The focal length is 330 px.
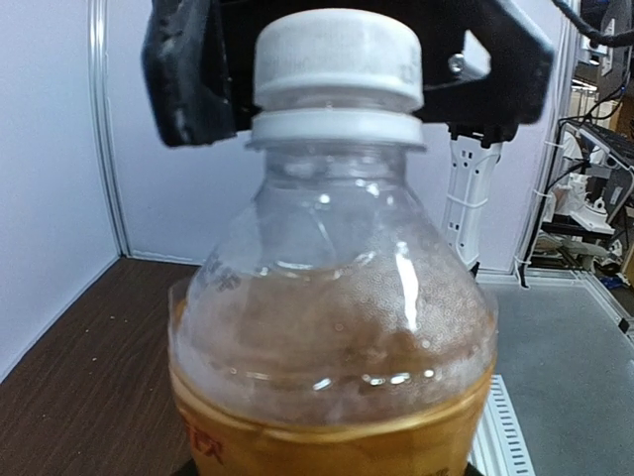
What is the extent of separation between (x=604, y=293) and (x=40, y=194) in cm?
133.2

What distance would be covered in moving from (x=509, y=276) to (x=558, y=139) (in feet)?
1.128

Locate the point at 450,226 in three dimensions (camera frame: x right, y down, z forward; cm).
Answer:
(17.5, -3.1, 44.6)

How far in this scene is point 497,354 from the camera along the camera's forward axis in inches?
20.03

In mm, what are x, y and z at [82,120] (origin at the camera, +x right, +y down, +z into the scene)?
(-558, -294, 588)

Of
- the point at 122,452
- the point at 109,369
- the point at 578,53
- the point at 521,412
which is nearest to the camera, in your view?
the point at 122,452

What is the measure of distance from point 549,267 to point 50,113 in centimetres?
126.4

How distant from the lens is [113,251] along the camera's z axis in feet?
2.485

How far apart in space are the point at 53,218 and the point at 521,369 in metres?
0.938

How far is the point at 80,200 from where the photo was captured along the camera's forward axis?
24.32 inches

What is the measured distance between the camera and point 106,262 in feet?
2.395

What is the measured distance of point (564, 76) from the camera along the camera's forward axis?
1.645 feet

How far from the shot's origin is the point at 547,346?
516 millimetres

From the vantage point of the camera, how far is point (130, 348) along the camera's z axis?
489 mm

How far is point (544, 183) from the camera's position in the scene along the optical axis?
0.617 metres

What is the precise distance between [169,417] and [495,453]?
44.2cm

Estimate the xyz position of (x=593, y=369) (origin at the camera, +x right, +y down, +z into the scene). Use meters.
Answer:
(0.492, 0.221, 0.448)

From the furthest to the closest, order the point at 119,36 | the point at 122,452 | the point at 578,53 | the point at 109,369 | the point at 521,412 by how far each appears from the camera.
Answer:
the point at 119,36, the point at 578,53, the point at 109,369, the point at 521,412, the point at 122,452

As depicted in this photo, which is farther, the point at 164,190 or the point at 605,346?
the point at 164,190

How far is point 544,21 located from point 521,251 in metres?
0.522

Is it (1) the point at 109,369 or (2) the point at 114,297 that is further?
(2) the point at 114,297

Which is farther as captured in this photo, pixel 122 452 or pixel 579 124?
pixel 579 124

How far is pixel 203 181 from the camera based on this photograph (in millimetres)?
700
